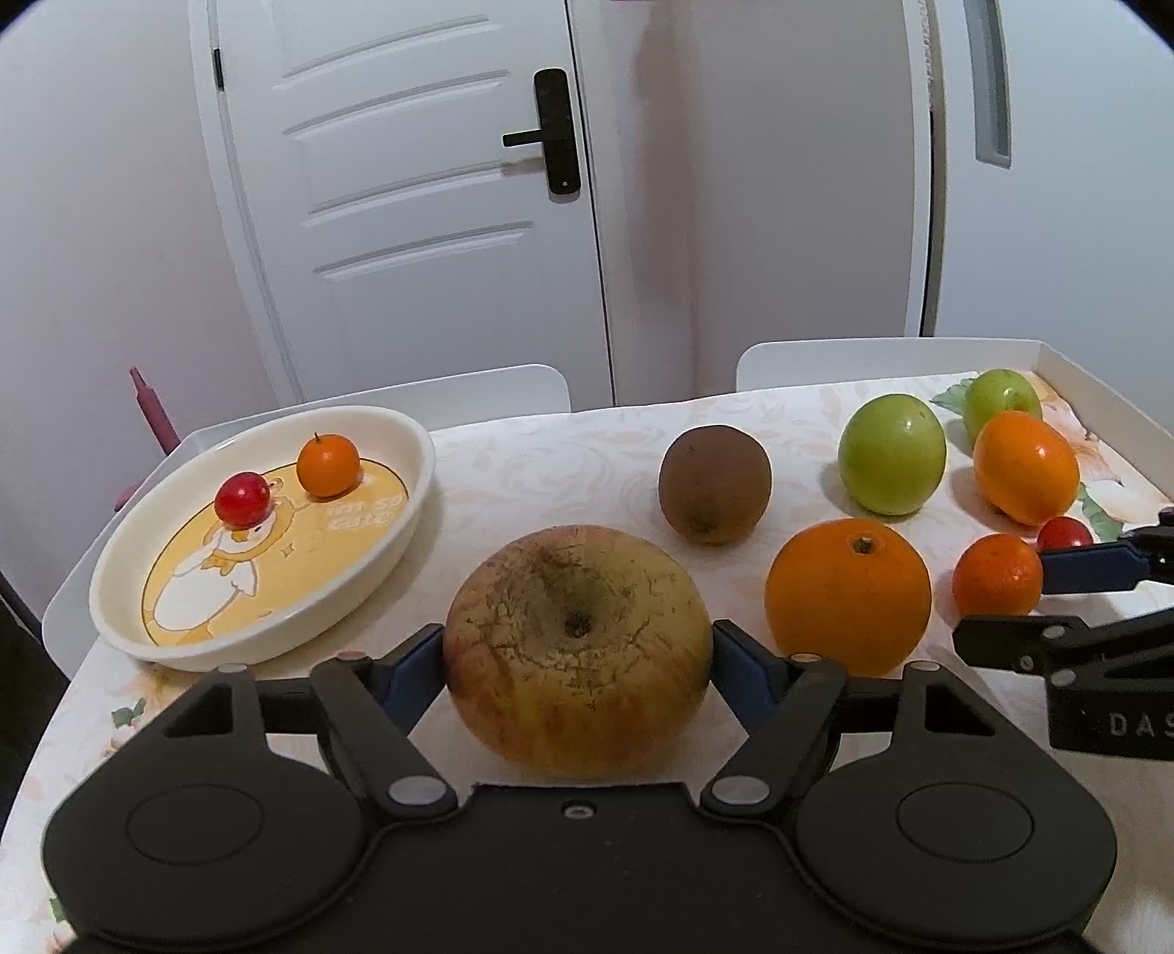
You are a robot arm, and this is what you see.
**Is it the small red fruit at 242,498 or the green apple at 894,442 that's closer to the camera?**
the green apple

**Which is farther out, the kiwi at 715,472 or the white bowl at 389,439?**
the white bowl

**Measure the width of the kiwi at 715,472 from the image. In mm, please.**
49 mm

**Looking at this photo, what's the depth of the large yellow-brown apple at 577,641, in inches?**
4.8 in

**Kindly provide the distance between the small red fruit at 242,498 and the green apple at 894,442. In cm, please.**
32.4 cm

